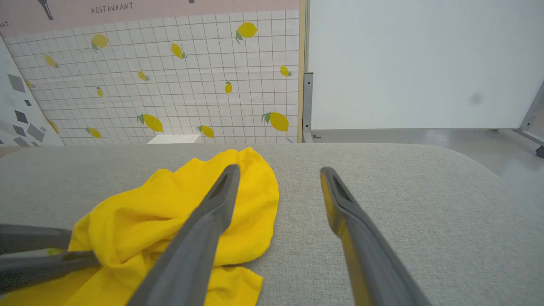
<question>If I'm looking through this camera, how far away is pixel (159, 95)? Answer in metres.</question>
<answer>0.905m or so.</answer>
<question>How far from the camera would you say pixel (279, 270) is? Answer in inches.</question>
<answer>I'd estimate 7.8in.</answer>
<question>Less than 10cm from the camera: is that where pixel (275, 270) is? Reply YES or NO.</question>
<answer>NO.</answer>
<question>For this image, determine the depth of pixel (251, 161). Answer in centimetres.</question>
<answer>It's about 33.1cm away.</answer>
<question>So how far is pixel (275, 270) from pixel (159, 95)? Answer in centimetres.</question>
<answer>Estimated: 93.8cm.</answer>
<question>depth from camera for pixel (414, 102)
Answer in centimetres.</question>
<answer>It's about 102.5cm away.</answer>
